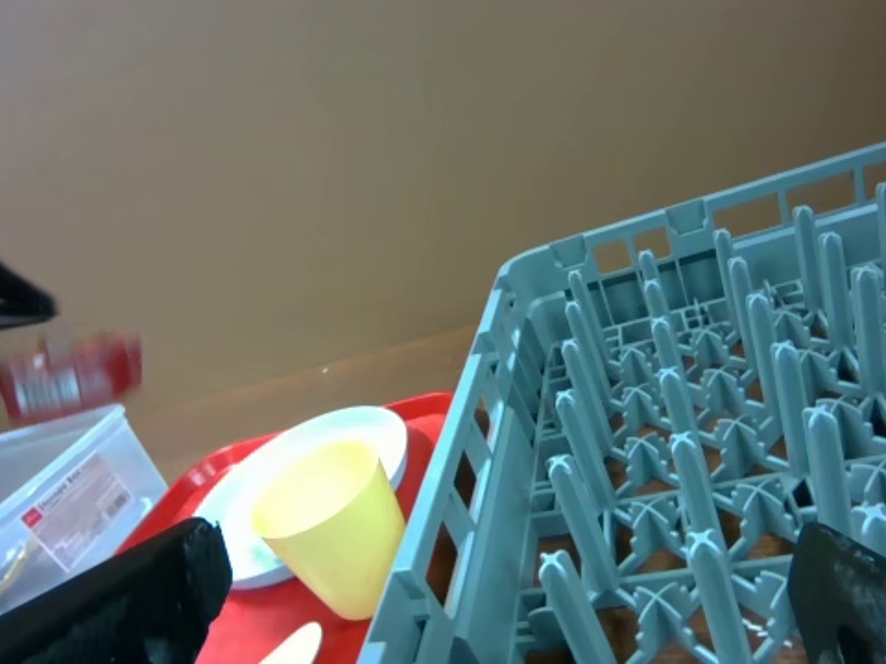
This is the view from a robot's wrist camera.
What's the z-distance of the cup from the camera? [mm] It's about 308 millimeters away.
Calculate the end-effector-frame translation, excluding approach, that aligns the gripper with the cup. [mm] It needs 83 millimeters left and 166 millimeters down.
